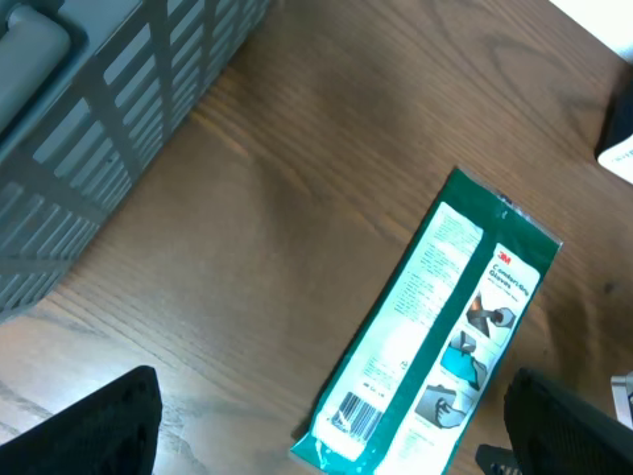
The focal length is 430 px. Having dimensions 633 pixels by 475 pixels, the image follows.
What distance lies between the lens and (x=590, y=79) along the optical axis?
48.2 cm

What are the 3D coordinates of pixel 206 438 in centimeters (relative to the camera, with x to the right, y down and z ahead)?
(-8.8, 16.1, 34.5)

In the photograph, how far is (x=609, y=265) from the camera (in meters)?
0.46

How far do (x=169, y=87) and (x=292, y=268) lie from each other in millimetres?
189

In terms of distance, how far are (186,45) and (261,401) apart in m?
0.27

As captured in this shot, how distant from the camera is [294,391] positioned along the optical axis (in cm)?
36.5

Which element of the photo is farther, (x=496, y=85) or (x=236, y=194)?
(x=496, y=85)

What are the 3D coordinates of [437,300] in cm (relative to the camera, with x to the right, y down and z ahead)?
(11.1, 5.7, 38.8)

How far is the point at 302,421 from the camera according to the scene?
0.36m

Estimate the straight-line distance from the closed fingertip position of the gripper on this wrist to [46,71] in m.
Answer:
0.09

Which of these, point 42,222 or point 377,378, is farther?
point 377,378

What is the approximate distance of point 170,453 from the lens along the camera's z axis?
338mm

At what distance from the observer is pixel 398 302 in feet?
1.25

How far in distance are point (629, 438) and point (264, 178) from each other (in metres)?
0.34

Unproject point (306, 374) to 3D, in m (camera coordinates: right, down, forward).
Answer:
(-0.008, 0.117, 0.368)

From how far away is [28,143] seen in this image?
0.13 metres

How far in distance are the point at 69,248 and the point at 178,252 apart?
0.10 metres

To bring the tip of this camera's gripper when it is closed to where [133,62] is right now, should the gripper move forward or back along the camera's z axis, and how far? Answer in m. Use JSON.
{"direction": "forward", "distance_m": 0.070}

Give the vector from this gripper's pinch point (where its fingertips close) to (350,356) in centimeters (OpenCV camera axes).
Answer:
(2.6, 6.9, 27.3)

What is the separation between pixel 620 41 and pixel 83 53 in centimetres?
59.3

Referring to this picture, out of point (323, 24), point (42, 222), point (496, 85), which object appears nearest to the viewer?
point (42, 222)

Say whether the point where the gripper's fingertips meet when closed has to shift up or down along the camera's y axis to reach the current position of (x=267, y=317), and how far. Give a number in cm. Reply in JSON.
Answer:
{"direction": "down", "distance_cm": 3.4}

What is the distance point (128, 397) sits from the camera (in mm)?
82

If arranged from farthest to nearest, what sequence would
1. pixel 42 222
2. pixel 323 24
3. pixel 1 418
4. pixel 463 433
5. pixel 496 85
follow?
1. pixel 496 85
2. pixel 323 24
3. pixel 463 433
4. pixel 1 418
5. pixel 42 222

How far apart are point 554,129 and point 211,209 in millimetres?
377

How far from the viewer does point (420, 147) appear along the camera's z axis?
41.9cm

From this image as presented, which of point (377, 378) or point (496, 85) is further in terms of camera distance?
point (496, 85)
